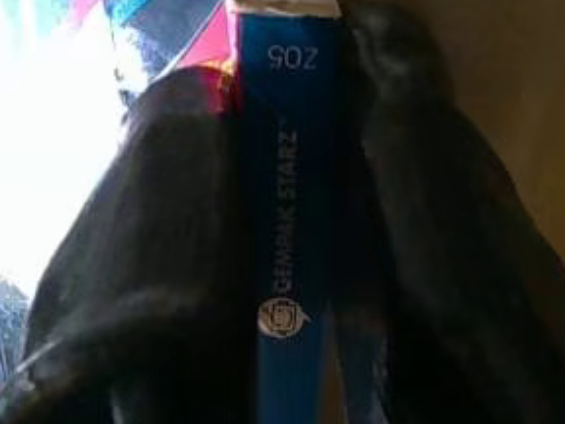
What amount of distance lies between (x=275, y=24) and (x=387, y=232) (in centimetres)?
3.6

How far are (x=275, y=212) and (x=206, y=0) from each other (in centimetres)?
3.0

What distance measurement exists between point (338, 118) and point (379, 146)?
14 millimetres

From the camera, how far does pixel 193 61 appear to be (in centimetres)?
10.3

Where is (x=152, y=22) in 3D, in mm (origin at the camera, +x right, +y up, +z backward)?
(-19, 27, -109)

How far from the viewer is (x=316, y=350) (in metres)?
0.097

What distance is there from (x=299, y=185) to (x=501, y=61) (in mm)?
28

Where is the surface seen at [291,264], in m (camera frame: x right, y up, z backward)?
(0.001, -0.006, -0.095)

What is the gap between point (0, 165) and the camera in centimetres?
13.9

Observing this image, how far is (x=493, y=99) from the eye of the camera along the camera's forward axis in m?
0.093

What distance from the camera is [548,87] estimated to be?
0.093 metres

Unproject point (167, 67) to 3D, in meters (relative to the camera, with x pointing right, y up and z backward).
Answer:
(-0.016, 0.020, -0.107)

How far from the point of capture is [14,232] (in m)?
0.144

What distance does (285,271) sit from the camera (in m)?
0.095

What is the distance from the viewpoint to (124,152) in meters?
0.080

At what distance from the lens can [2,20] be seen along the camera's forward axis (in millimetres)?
128
